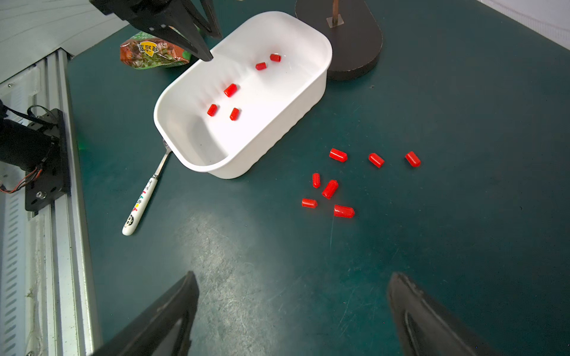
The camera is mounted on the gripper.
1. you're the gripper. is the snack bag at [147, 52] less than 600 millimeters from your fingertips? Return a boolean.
True
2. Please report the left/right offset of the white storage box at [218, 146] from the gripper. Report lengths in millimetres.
Left: 116 millimeters.
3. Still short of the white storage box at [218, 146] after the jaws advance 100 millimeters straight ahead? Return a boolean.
True
